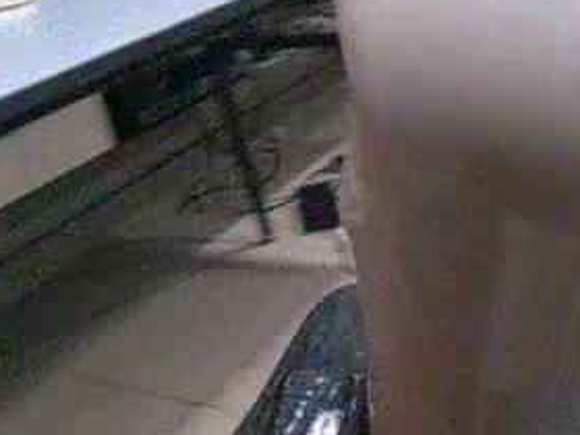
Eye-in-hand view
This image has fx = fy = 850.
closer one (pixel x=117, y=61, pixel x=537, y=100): pixel x=537, y=100
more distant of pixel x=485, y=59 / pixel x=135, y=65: pixel x=135, y=65
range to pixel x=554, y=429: 54 millimetres
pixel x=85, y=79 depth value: 675 millimetres
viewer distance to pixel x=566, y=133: 53 millimetres
